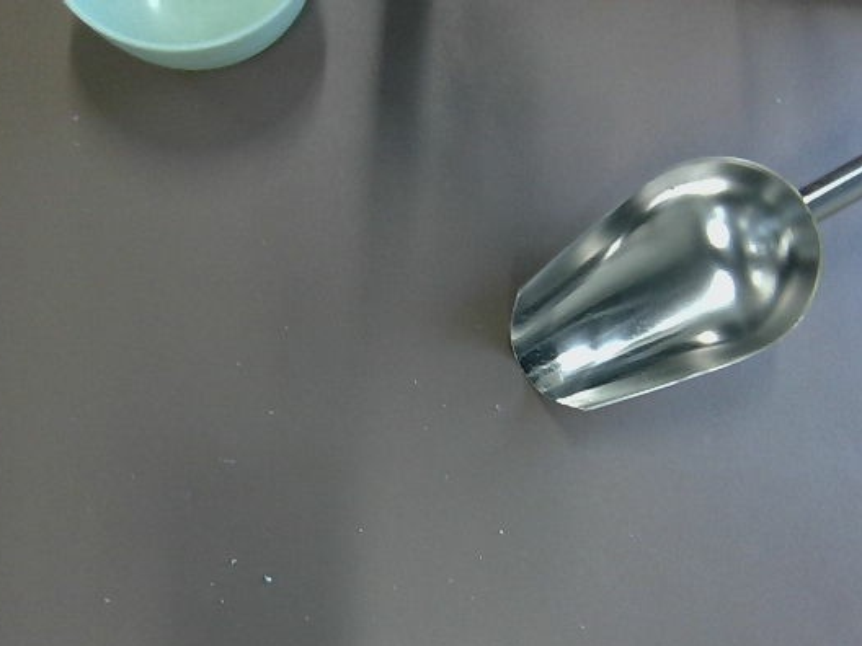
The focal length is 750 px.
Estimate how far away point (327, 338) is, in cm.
38.8
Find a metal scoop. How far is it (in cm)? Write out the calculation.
Location: (689, 278)
Opposite edges: (692, 162), (780, 338)
Size in the image = √((780 − 692)² + (338 − 162)²) = 197 px
Real size ≈ 9.3 cm
Distance from the camera = focal length × real size / size in the image = 750 × 9.3 / 197 = 35.4 cm
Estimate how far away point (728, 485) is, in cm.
38.3
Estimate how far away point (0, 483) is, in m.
0.377
